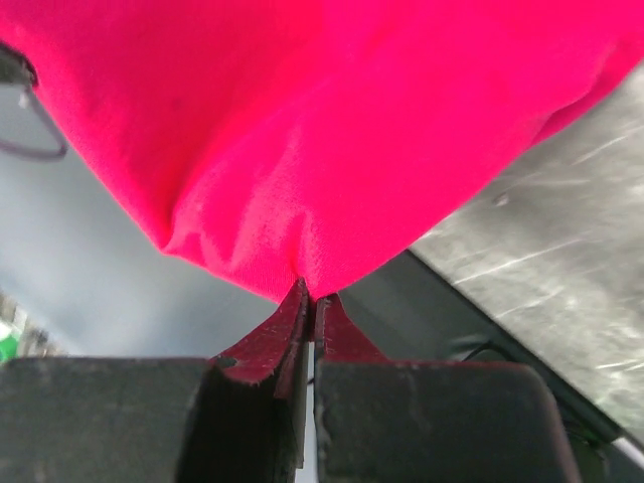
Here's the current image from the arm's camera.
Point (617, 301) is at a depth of 0.269 m.
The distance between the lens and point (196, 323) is 0.454 m.
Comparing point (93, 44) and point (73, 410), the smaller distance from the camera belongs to point (73, 410).
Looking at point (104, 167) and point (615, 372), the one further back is point (615, 372).
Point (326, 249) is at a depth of 0.136 m.
